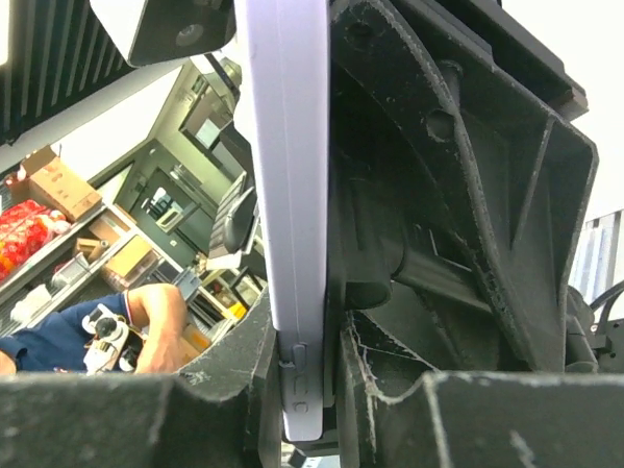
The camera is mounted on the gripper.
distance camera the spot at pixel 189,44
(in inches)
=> 6.3
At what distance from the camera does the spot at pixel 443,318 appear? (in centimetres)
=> 14.3
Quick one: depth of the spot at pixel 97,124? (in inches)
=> 170.7
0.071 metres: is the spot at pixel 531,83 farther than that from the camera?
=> yes
